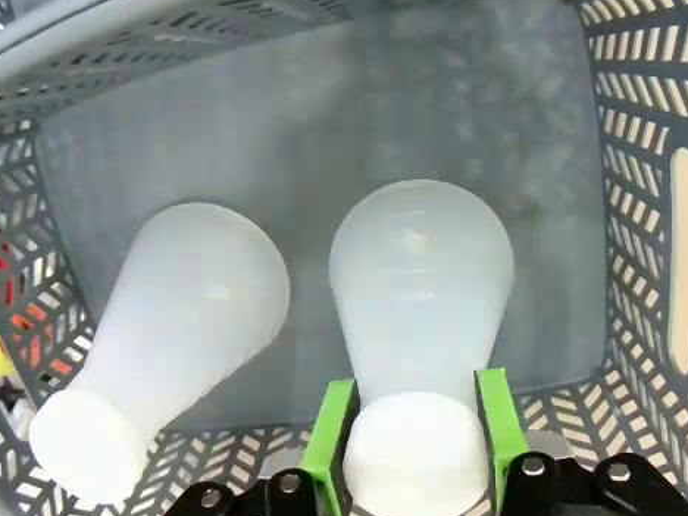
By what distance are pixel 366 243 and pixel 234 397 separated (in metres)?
0.143

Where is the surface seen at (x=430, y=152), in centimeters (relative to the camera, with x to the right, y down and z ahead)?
(3.8, -4.7, 23.4)

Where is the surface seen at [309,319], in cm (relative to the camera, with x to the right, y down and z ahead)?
(-1.8, 3.2, 27.3)

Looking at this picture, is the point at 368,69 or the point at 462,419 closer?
the point at 462,419

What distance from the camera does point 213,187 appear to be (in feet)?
0.830

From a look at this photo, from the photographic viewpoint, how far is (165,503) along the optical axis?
0.255m

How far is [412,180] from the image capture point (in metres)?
0.238

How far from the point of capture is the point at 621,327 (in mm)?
234

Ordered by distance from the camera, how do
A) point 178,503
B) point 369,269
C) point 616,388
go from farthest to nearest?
point 616,388
point 369,269
point 178,503

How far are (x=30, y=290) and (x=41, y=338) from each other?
26 mm

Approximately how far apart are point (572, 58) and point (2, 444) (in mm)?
317

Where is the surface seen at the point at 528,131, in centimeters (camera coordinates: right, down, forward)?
(8.2, -5.7, 22.5)

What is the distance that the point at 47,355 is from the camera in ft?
0.821

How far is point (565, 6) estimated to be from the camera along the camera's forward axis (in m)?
0.201

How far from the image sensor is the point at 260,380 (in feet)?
0.954

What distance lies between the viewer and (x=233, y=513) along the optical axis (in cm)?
9.8

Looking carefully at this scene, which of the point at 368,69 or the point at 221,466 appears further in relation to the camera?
the point at 221,466

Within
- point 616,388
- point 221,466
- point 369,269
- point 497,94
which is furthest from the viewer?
point 221,466

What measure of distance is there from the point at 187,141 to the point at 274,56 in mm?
59

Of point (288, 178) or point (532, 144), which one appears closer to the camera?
point (532, 144)

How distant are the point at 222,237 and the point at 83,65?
10.3 centimetres

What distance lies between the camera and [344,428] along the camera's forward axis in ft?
0.424

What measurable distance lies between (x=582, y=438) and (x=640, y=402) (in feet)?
0.113
